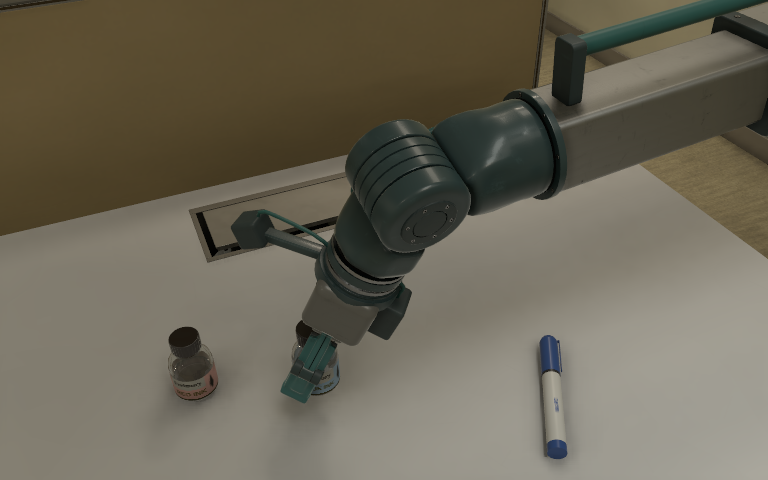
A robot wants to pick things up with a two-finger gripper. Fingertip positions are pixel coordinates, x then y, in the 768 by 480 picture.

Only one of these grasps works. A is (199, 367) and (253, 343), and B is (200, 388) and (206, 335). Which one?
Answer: B

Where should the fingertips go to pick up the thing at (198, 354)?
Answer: [[169, 380], [212, 343]]

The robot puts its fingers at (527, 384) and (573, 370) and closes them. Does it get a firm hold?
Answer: Yes

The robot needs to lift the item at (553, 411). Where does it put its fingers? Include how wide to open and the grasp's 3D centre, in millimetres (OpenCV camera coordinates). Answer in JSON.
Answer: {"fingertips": [[530, 394], [571, 398]], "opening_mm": 38, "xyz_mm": [158, 147, 668]}

